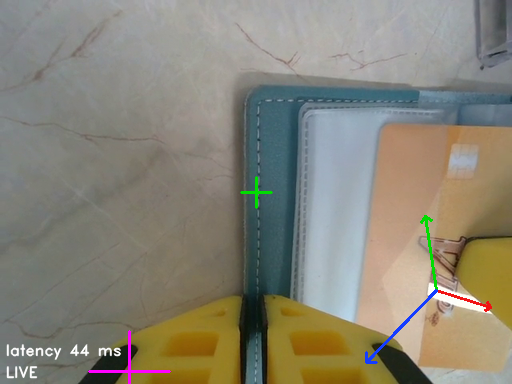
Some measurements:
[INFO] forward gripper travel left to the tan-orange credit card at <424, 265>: 1.5 cm
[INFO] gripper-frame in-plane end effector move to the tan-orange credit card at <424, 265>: 5.7 cm to the right and 0.5 cm up
